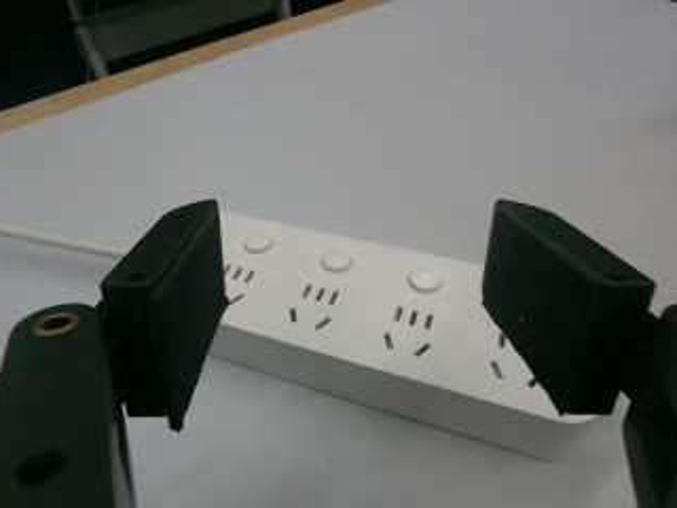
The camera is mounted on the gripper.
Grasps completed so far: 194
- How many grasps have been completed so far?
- 194 grasps
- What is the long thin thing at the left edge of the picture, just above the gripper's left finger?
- It is a white power cord.
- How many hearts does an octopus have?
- An octopus has three hearts.
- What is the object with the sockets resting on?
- A white tabletop
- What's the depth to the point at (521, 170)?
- 316 millimetres
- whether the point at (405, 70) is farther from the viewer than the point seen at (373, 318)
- Yes
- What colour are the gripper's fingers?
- Black
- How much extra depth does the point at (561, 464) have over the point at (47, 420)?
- 124 millimetres
